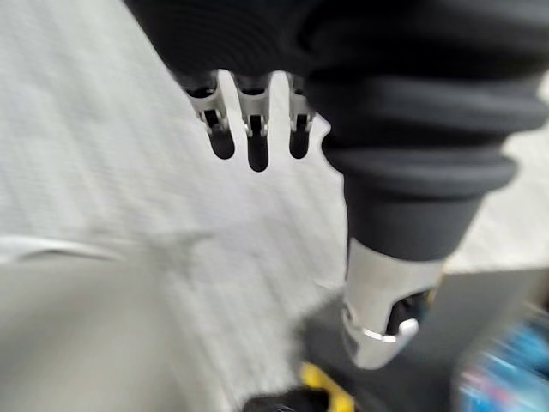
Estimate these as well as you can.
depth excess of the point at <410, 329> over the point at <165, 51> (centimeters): 4.5
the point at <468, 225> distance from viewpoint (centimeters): 8.9
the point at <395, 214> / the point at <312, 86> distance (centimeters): 4.8
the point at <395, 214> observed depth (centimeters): 8.2
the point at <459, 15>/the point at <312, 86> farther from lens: point at <312, 86>
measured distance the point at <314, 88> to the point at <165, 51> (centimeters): 4.7
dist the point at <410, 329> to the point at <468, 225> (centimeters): 6.4
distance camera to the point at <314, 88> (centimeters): 8.3
